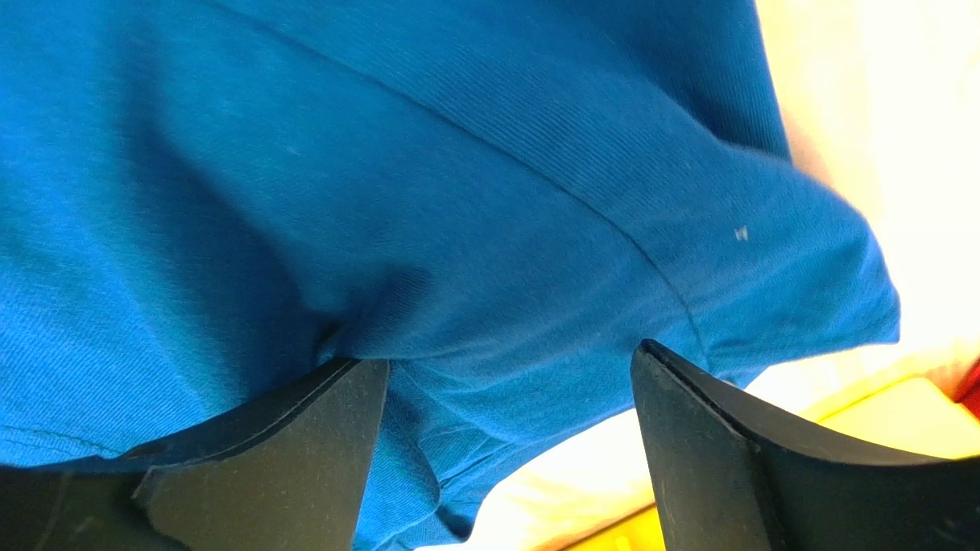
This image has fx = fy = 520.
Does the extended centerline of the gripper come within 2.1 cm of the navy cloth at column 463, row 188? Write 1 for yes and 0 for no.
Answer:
0
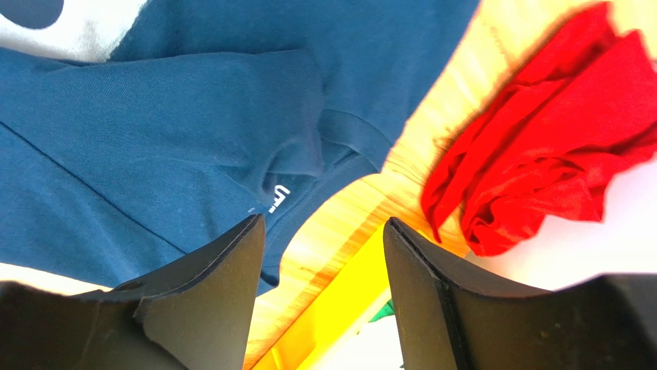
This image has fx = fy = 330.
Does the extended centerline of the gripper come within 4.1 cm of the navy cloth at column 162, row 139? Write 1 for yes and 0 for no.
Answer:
0
